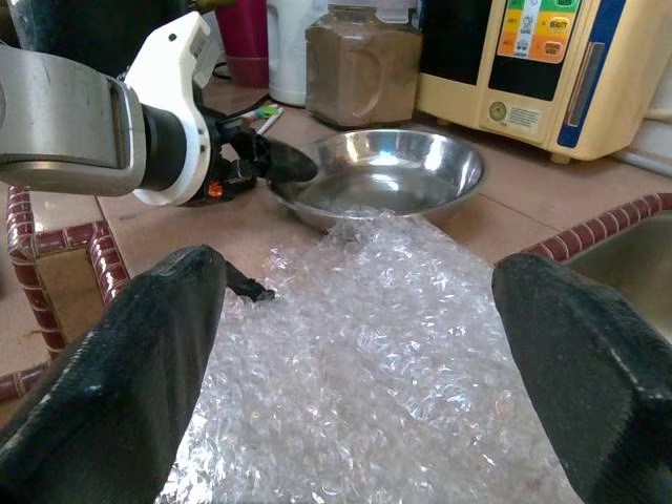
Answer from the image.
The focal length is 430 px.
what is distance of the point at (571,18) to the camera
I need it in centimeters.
approximately 35.5cm

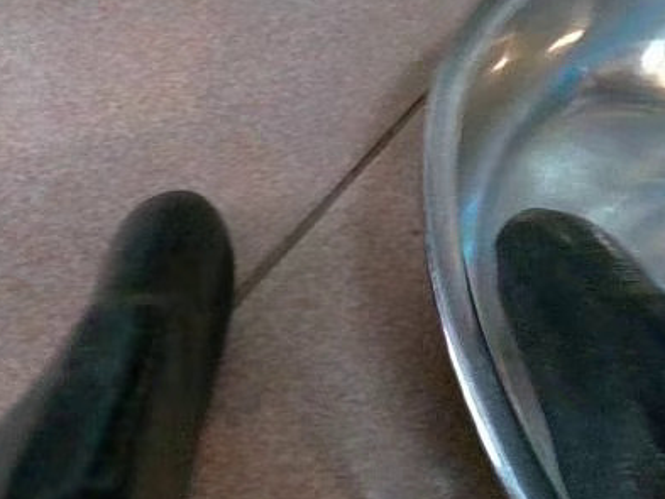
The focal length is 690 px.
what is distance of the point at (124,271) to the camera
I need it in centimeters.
approximately 8.6cm

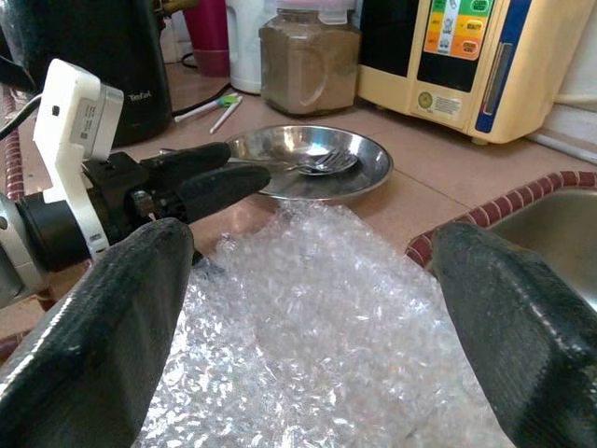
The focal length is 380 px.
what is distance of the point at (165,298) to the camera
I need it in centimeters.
approximately 8.1cm

